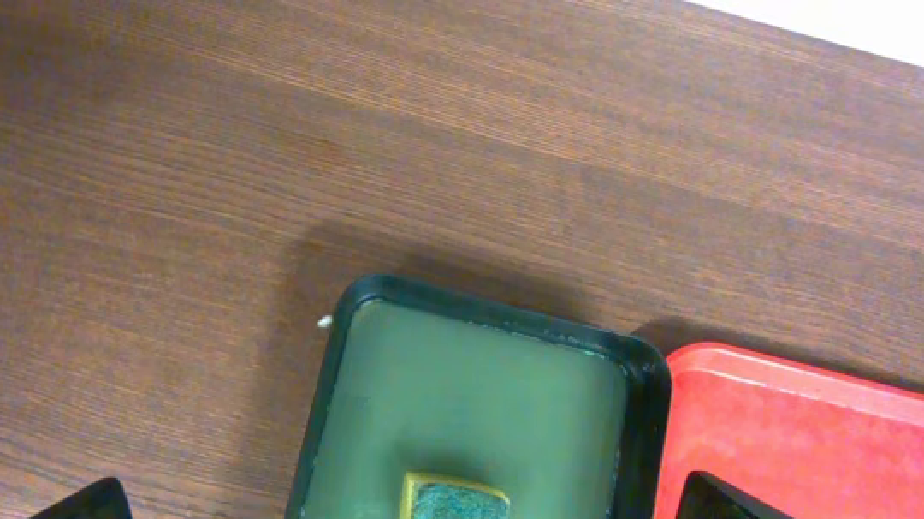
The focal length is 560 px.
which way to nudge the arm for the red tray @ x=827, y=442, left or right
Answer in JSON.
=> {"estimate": "right"}
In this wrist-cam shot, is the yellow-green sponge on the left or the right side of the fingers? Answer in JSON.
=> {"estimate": "right"}
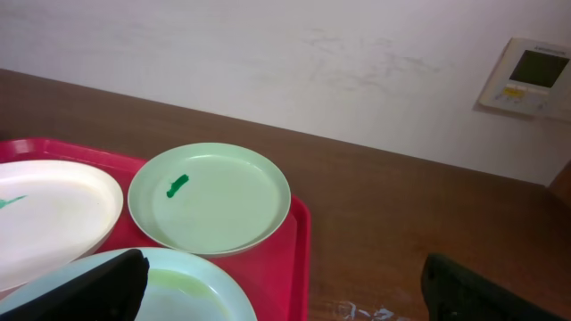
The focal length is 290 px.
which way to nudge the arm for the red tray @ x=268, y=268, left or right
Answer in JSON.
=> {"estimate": "left"}
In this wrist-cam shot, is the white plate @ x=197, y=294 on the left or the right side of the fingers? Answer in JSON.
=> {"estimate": "left"}
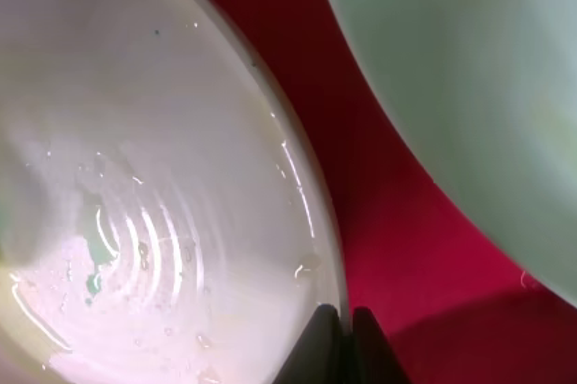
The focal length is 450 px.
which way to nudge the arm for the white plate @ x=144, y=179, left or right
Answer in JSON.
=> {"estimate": "left"}
